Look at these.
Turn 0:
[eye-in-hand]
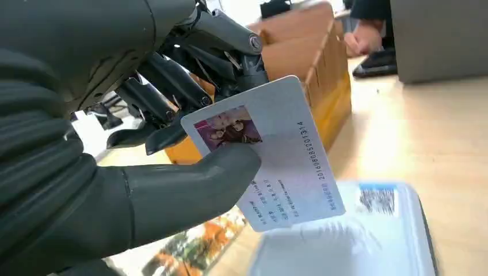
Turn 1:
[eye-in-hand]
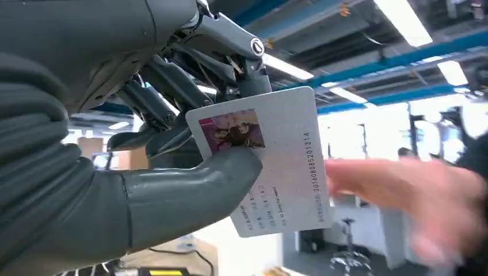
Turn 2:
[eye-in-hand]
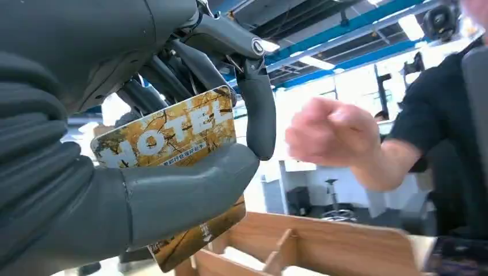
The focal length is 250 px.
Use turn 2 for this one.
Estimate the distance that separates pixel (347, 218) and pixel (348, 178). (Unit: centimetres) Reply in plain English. Looks like 42.4cm.
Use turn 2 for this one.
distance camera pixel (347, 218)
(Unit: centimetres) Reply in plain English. The camera is 262.1cm from pixel (347, 218).
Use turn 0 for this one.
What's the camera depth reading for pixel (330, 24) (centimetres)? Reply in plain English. Pixel (330, 24) sits about 28.1cm away.
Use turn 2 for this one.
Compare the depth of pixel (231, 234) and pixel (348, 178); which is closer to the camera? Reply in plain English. pixel (231, 234)
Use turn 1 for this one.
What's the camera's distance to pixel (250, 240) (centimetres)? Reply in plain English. Depth: 60.3cm.
